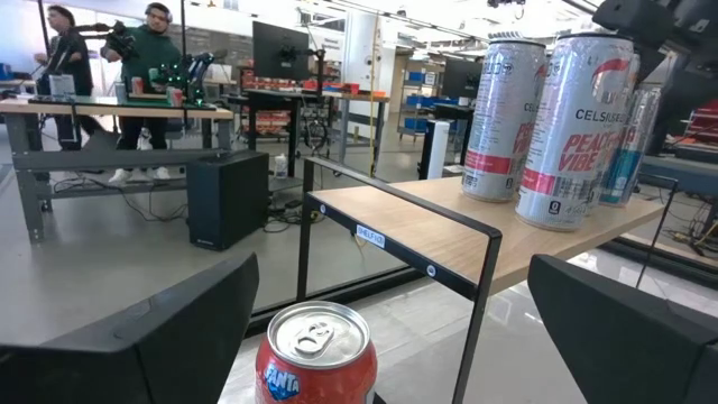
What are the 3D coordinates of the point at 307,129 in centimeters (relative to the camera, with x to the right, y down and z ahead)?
(-50.6, -70.7, 339.9)

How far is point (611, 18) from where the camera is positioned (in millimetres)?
327

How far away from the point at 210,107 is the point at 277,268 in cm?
119.0

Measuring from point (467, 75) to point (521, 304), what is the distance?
3458 millimetres

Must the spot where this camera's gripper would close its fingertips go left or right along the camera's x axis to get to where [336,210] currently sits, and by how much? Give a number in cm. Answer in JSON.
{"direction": "left", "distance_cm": 3.2}

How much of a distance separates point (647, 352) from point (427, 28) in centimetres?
493.7

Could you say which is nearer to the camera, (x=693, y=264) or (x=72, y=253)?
(x=693, y=264)

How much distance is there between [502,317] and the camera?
0.46 metres

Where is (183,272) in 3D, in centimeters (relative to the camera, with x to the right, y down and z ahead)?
(-97.0, 36.3, 196.3)

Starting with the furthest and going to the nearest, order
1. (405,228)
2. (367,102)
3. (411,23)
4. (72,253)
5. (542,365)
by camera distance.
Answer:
1. (411,23)
2. (367,102)
3. (72,253)
4. (542,365)
5. (405,228)

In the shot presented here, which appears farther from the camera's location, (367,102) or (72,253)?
(367,102)

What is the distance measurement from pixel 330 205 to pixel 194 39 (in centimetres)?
401.1

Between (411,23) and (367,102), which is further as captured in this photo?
(411,23)

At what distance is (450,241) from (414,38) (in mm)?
4709

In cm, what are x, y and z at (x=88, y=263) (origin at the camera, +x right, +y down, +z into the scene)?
(-150.1, 31.7, 197.0)

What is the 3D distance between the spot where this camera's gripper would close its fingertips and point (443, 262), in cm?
13.3

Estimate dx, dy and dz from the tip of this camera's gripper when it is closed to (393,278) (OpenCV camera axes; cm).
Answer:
(3.1, 7.7, 36.7)

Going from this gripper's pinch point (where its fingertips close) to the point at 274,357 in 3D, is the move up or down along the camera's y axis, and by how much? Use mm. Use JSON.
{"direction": "down", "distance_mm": 56}

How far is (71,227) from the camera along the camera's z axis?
233.5cm

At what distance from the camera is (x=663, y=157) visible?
1.03m

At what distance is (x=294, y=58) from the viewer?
3.02 m

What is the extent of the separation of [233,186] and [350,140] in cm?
201.5

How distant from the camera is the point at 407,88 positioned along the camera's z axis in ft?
15.17

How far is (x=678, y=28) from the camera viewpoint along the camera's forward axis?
1.117 ft

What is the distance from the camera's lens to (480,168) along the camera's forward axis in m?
0.38

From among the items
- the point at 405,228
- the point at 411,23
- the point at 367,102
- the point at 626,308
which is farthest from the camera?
the point at 411,23

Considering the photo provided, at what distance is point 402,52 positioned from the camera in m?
4.50
